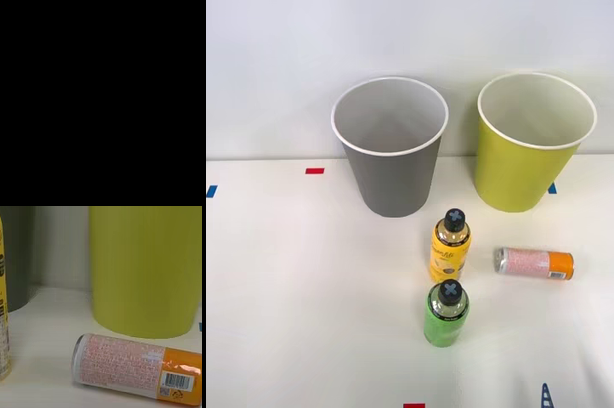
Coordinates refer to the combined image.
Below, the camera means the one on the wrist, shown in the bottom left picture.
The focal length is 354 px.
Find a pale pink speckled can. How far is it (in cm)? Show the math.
Location: (142, 368)
Endpoints: (135, 396), (146, 344)
Apparent span = sqrt((146 - 135)^2 + (396 - 344)^2) = 53 px
Real span: about 5.3 cm
Depth = focal length * real span / apparent span = 354 * 5.3 / 53 = 35.4 cm
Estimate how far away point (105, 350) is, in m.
0.34
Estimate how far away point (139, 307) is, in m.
0.48
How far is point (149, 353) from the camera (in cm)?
34.2
